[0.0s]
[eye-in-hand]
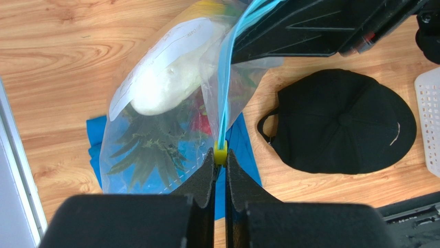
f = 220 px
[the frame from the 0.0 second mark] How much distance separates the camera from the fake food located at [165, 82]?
~194 mm

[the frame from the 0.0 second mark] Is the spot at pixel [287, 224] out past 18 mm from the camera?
yes

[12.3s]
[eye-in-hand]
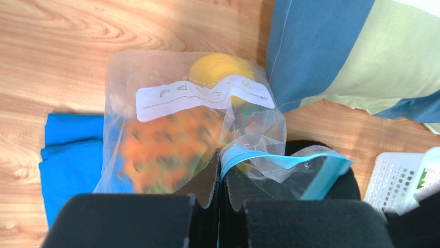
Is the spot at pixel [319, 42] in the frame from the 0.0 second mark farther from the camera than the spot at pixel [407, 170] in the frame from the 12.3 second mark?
no

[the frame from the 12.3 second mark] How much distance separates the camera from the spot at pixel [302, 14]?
~260 mm

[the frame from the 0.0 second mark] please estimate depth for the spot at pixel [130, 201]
~34 mm

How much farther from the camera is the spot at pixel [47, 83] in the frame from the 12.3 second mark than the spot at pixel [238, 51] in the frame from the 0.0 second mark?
135 mm

